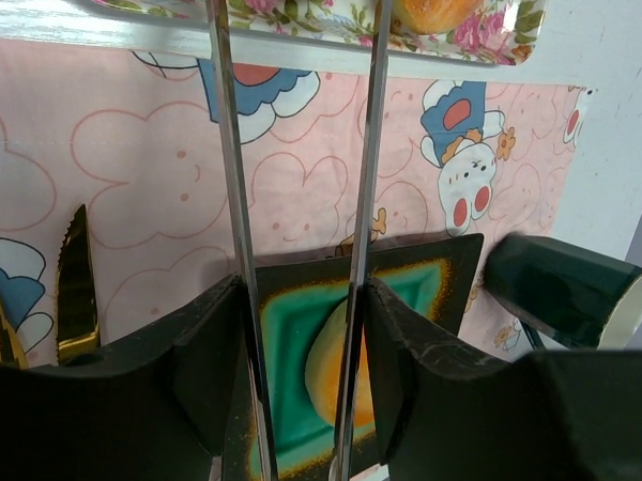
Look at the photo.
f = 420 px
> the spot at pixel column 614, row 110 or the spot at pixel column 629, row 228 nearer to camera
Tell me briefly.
The closer one is the spot at pixel column 614, row 110.
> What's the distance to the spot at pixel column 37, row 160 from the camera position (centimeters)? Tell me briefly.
About 16.3 cm from the camera.
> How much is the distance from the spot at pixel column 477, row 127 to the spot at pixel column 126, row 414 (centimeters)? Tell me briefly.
~30.8 cm
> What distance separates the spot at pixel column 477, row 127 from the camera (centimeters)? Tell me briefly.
31.0 cm or so.
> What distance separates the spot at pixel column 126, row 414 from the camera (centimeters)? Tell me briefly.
The camera is 6.1 cm from the spot at pixel column 126, row 414.
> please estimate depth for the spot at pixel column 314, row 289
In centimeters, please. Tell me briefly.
Approximately 25.1 cm.
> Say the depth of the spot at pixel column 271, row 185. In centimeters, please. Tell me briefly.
Close to 22.8 cm.
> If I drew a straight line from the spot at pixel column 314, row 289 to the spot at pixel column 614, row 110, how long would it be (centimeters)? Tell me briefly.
It comes to 39.6 cm.
